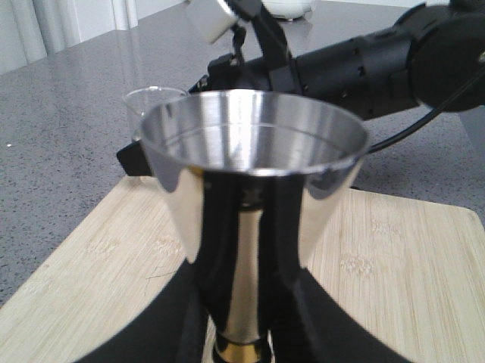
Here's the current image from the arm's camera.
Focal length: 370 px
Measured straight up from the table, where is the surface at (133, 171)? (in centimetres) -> 3.9
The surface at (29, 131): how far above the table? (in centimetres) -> 0.0
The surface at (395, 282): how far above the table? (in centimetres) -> 1.9
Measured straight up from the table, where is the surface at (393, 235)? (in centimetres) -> 1.9
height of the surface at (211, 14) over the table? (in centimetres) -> 15.2
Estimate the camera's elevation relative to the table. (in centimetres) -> 19.9
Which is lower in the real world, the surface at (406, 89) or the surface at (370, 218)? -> surface at (370, 218)
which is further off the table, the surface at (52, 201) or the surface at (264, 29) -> surface at (264, 29)
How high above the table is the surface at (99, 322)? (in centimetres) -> 1.9
